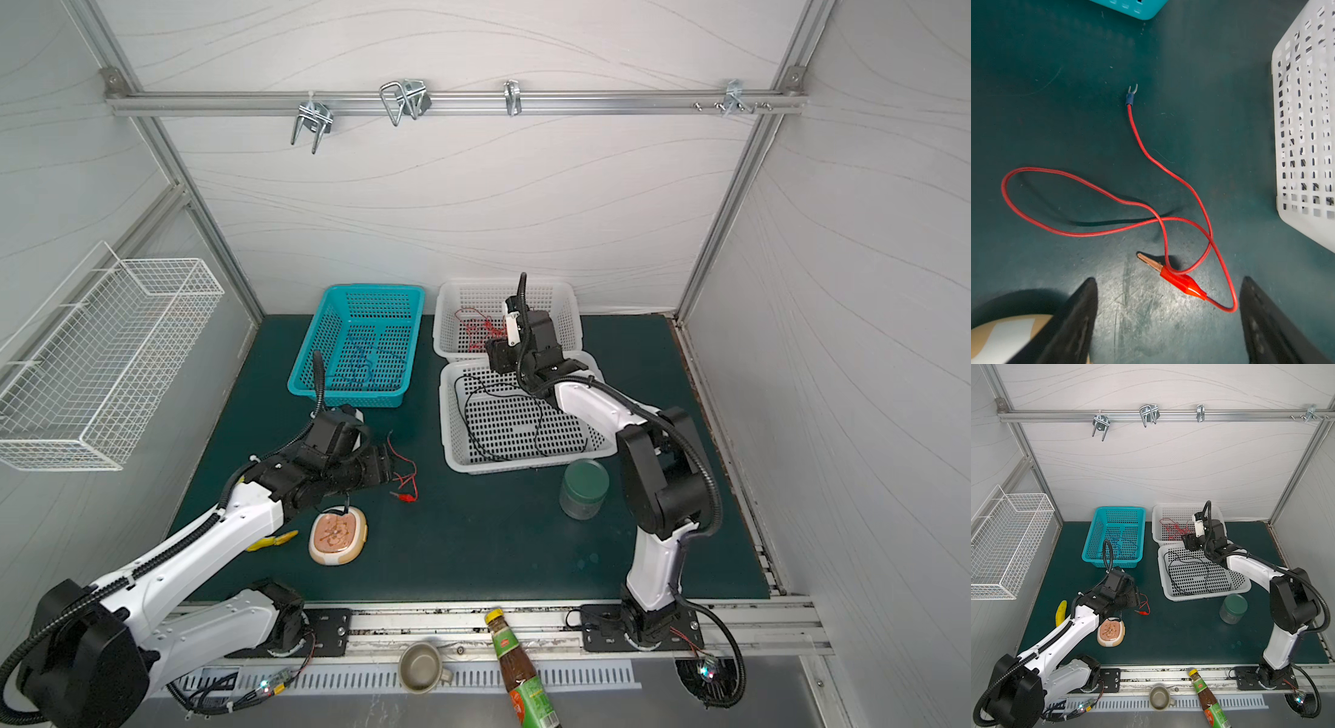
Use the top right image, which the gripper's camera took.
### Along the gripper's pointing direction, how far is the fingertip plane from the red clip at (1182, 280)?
About 6.0 cm along the axis.

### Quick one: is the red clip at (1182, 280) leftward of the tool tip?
nope

